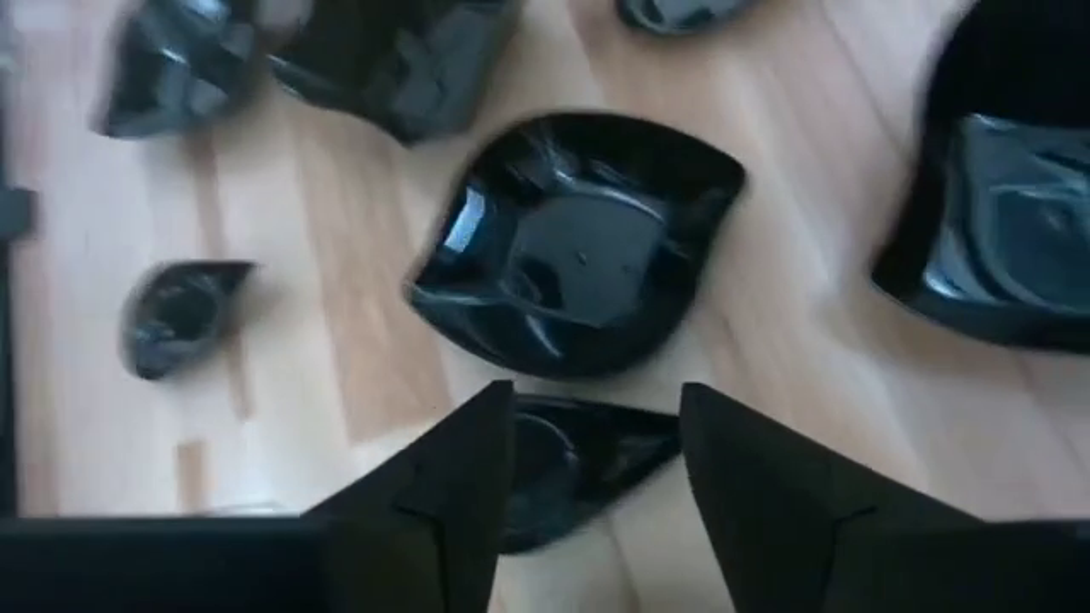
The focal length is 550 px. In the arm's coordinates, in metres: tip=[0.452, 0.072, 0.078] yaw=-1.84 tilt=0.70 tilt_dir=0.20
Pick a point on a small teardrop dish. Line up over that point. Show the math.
Small teardrop dish: pixel (573, 457)
Going straight down, the gripper lands at: (649, 418)
Error right in the image ≈ -0.023 m
Error up in the image ≈ -0.011 m
Image right, in the arm's axes = (cos(yaw), sin(yaw)) = (cos(-1.84), sin(-1.84)) = (-0.266, -0.964)
Image up, in the arm's axes = (-sin(yaw), cos(yaw)) = (0.964, -0.266)
Move = error right * image right + error up * image up = -0.023 * (-0.266, -0.964) + (-0.011) * (0.964, -0.266) = (-0.004, 0.025) m
Goal = tip + move = (0.452, 0.072) + (-0.004, 0.025) = (0.448, 0.097) m
Distance to move = sqrt((-0.004)^2 + 0.025^2) = 0.025 m
Lined up before the move (within 0.02 m)? 0.025 >= 0.02, so no
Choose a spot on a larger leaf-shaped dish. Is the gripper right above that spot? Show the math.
Larger leaf-shaped dish: pixel (573, 239)
Going straight down, the gripper lands at: (649, 418)
Error right in the image ≈ -0.019 m
Error up in the image ≈ 0.054 m
Image right, in the arm's axes = (cos(yaw), sin(yaw)) = (cos(-1.84), sin(-1.84)) = (-0.266, -0.964)
Image up, in the arm's axes = (-sin(yaw), cos(yaw)) = (0.964, -0.266)
Move = error right * image right + error up * image up = -0.019 * (-0.266, -0.964) + 0.054 * (0.964, -0.266) = (0.057, 0.004) m
Goal = tip + move = (0.452, 0.072) + (0.057, 0.004) = (0.509, 0.076) m
Distance to move = sqrt(0.057^2 + 0.004^2) = 0.057 m
Lined up (within 0.02 m)? 0.057 >= 0.02, so no
